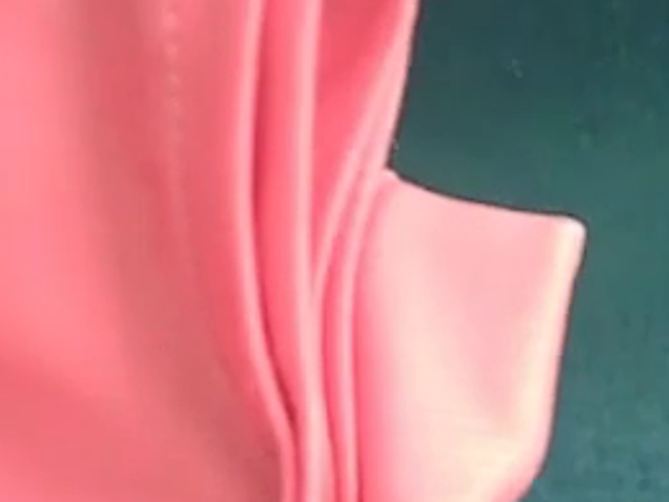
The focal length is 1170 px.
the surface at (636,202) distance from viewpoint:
21.1 cm
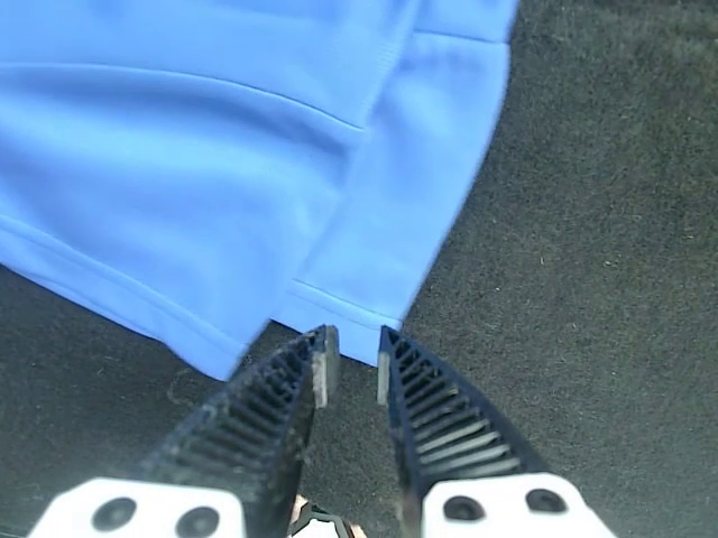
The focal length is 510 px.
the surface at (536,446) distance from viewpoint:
19.9 cm
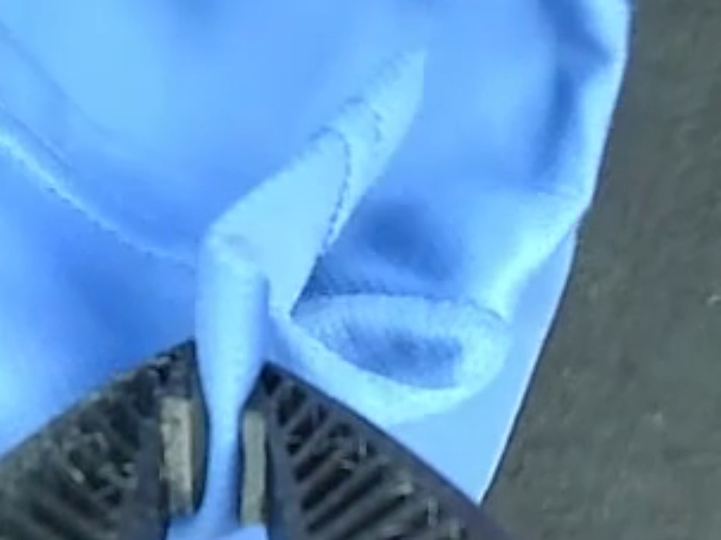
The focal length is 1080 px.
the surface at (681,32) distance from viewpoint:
19.4 cm
